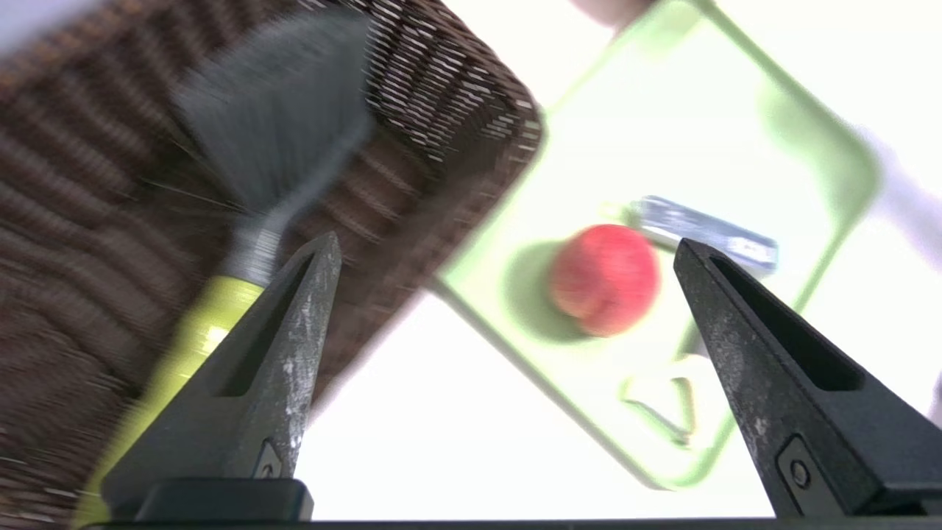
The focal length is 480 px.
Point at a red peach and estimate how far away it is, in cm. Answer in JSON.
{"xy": [606, 273], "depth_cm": 28.4}
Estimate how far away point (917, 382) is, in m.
0.405
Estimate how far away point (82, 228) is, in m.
0.280
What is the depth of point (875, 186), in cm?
45.4
